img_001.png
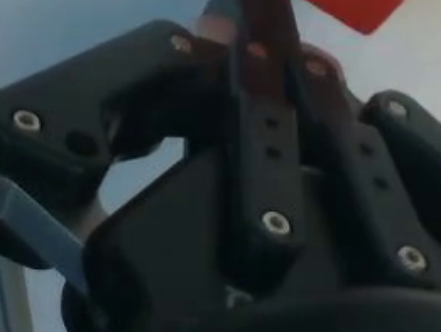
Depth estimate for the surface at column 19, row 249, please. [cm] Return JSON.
{"result_cm": 15.9}

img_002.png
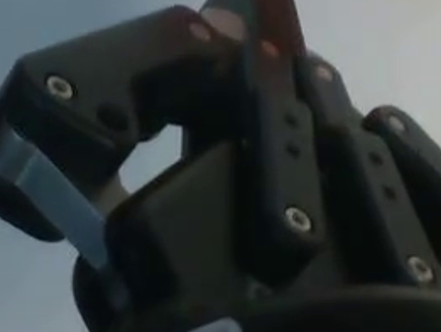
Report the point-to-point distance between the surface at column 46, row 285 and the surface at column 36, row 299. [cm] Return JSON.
{"result_cm": 0.9}

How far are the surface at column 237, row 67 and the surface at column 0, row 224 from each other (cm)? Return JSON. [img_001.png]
{"result_cm": 5.3}

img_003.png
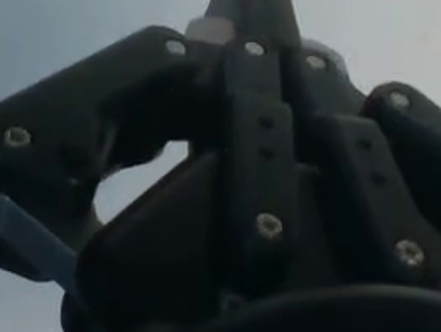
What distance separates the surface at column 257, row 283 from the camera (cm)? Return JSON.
{"result_cm": 13.5}

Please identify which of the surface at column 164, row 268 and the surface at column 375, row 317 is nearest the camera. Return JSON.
{"result": "surface at column 375, row 317"}

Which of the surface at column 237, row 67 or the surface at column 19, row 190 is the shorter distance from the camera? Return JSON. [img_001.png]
{"result": "surface at column 19, row 190"}

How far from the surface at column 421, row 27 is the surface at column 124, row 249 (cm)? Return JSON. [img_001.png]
{"result_cm": 18.3}

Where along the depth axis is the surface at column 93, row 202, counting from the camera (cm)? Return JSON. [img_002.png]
{"result_cm": 15.0}

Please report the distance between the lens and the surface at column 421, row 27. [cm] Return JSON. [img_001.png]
{"result_cm": 29.8}

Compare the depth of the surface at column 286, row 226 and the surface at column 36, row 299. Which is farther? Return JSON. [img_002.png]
{"result": "surface at column 36, row 299"}

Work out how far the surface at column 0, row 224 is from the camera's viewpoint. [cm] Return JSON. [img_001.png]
{"result_cm": 15.6}

